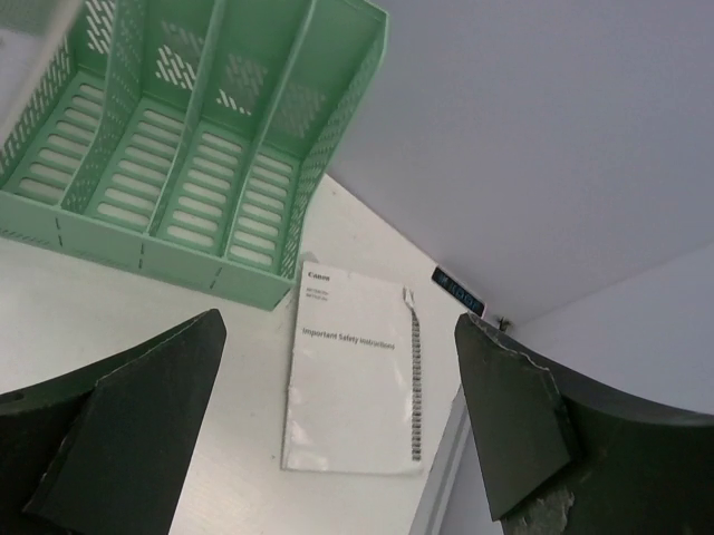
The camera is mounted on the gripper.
Work out how far the point at (x=18, y=153) is from the camera's viewpoint.
(A) 11 in (B) 4 in (C) 19 in (D) 7 in
-> (C)
The point at (x=196, y=145) — depth?
(A) 8 in (B) 14 in (C) 24 in
-> (C)
Which of these is closer to the viewer: the point at (x=26, y=169) or the point at (x=653, y=407)?
(A) the point at (x=653, y=407) (B) the point at (x=26, y=169)
-> (A)
Check which of the point at (x=282, y=255) and the point at (x=353, y=23) is farther from the camera.
(A) the point at (x=353, y=23) (B) the point at (x=282, y=255)
-> (B)
what is distance between the point at (x=353, y=23) and the point at (x=196, y=145)
(A) 5 in (B) 11 in
-> (B)
Say the depth of the point at (x=433, y=201).
(A) 12 in (B) 6 in (C) 26 in (D) 55 in
-> (C)
Please estimate how far the point at (x=18, y=153) lies from the point at (x=653, y=407).
(A) 16 in (B) 36 in (C) 24 in (D) 11 in
-> (C)
